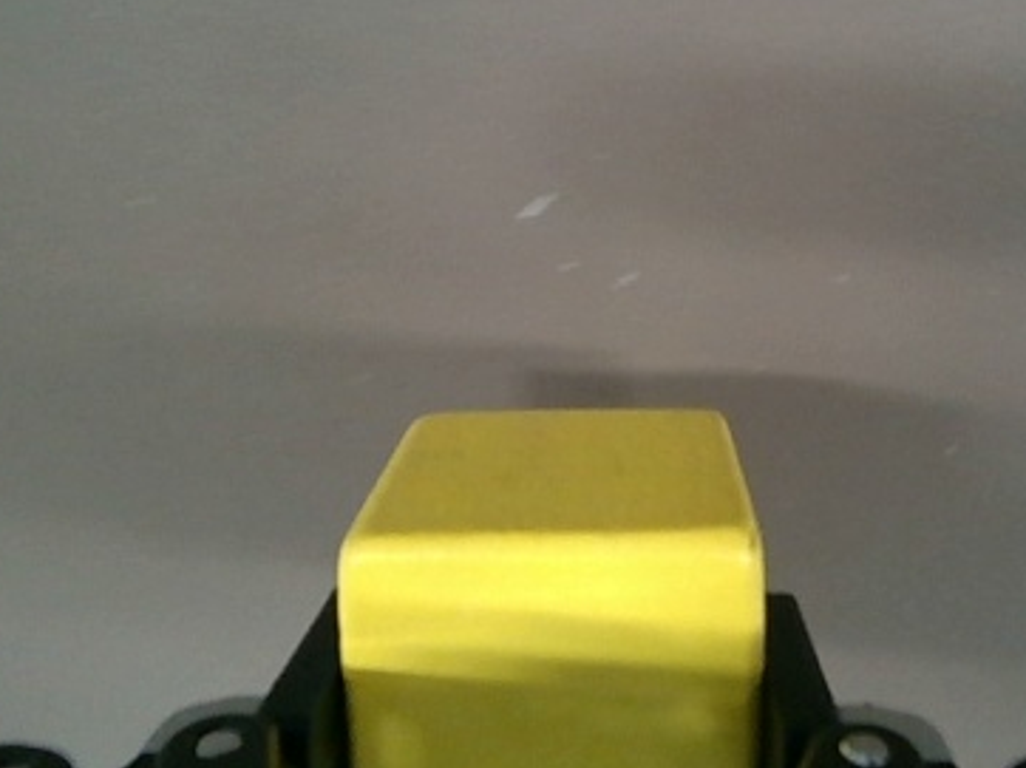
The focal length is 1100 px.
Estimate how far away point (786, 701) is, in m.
0.127
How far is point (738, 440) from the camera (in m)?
0.209
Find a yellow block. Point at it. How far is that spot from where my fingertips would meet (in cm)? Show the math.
Where the fingertips would meet: at (572, 653), depth ≈ 16.4 cm
Yellow block: at (554, 568), depth ≈ 12.9 cm
Forward = object depth − fingertip depth = 12.9 − 16.4 = -3.5 cm
Right of the fingertips ≈ 0.0 cm
Down from the fingertips ≈ -2.3 cm
Straight-line distance = √(forward² + right² + down²) = √((-3.5)² + 0.0² + (-2.3)²) = 4.2 cm
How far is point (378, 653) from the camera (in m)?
0.130
